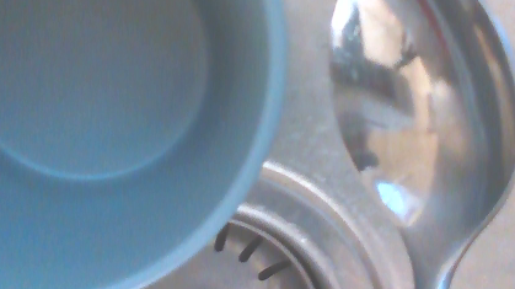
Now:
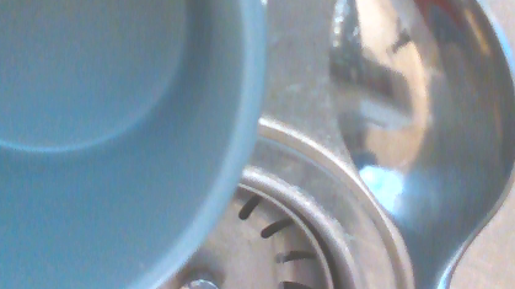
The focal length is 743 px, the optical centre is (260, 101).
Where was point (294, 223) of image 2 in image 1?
[290, 263]
